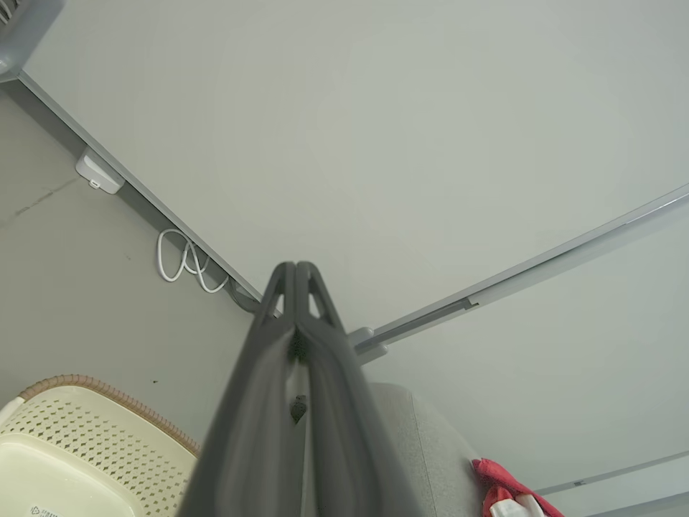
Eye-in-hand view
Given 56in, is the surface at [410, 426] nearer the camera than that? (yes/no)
Yes.
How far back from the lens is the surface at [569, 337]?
38.7in.
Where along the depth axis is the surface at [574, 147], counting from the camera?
27.0in.
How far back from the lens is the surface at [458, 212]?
29.8in.
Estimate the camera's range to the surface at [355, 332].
37.7in.
